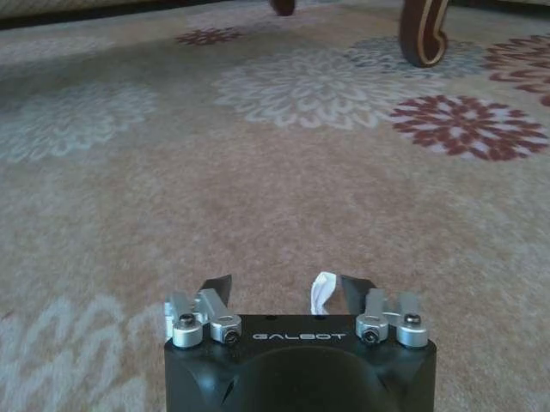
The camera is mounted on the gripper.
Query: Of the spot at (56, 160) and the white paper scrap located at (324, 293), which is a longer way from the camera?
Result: It would be the spot at (56, 160).
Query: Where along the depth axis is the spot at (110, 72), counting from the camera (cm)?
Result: I'd estimate 83 cm.
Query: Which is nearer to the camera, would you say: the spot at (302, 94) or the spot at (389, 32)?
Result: Pretty sure it's the spot at (302, 94).
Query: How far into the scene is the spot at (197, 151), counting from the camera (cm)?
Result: Around 52 cm.
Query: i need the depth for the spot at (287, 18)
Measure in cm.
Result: I'd say 120 cm.
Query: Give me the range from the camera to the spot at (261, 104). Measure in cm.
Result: Looks like 64 cm.
